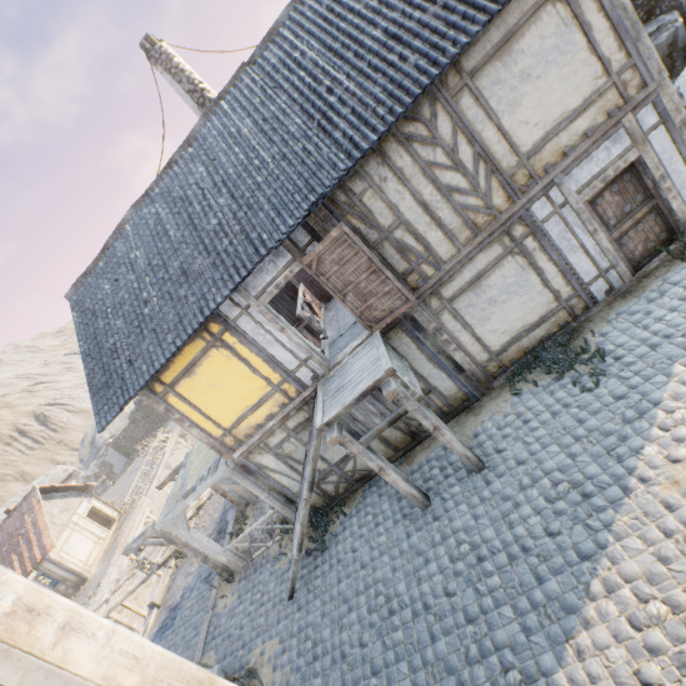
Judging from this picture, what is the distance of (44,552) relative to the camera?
22516 millimetres

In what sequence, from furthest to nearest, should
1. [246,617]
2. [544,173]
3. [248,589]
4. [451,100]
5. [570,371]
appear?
[248,589] → [246,617] → [570,371] → [544,173] → [451,100]

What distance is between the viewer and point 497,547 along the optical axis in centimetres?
677

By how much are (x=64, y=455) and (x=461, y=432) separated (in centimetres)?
7056

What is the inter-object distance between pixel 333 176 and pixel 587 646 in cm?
765

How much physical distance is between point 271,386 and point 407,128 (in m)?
5.96

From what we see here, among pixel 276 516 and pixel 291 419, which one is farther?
pixel 276 516

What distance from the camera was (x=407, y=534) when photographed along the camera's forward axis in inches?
328

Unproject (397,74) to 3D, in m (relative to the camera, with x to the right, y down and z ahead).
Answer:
(0.91, -4.53, 6.93)

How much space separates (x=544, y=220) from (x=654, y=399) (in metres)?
3.74

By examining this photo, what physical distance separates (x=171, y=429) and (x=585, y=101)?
37491 millimetres

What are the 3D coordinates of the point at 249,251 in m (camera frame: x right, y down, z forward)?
(-1.82, -1.74, 7.61)

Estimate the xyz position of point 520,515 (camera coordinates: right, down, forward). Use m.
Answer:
(3.00, 2.94, 6.90)

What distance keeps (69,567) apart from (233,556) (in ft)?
62.0

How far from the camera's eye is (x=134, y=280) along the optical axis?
947 centimetres

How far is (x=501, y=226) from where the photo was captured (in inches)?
318

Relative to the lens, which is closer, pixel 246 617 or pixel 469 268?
pixel 469 268

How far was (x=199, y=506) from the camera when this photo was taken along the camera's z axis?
1772cm

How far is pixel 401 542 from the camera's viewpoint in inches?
326

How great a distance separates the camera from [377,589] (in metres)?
7.89

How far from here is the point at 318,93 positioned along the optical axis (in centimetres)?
778

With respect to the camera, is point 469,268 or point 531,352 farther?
point 531,352

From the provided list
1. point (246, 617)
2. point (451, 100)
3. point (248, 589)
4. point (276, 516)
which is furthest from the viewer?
point (276, 516)
